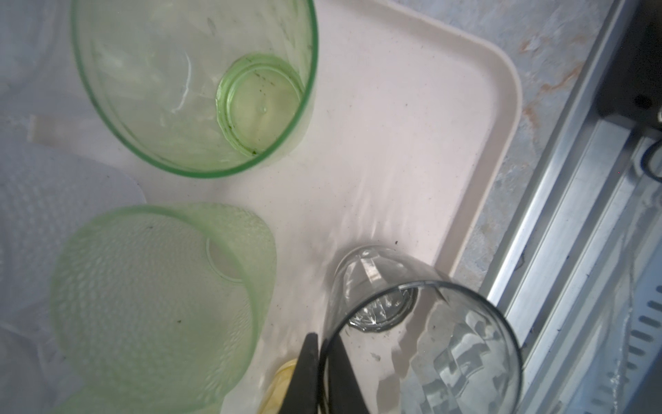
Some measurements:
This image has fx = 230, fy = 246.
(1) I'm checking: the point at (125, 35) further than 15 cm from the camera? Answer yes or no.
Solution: No.
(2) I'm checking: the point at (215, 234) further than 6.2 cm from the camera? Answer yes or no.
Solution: Yes.
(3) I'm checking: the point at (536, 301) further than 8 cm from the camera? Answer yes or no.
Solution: Yes.
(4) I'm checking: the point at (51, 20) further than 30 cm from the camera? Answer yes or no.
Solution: No.
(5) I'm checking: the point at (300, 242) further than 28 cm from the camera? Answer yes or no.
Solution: No.
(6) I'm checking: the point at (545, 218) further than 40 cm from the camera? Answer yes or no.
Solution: No.
